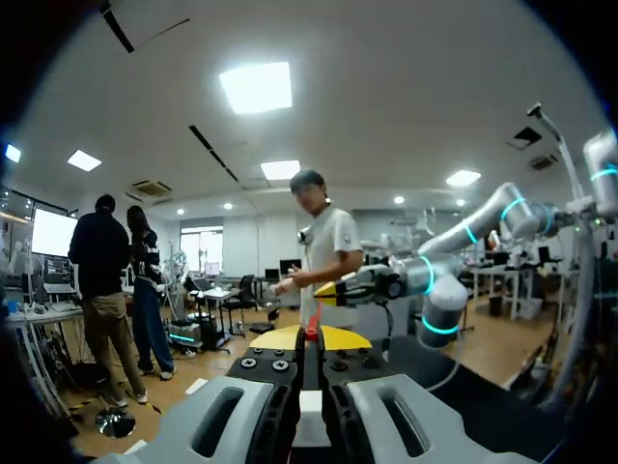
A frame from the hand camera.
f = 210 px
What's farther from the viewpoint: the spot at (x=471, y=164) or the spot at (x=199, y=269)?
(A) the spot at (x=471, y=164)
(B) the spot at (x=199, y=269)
B
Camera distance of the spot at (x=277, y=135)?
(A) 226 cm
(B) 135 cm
A
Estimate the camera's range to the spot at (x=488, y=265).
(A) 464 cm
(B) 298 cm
B
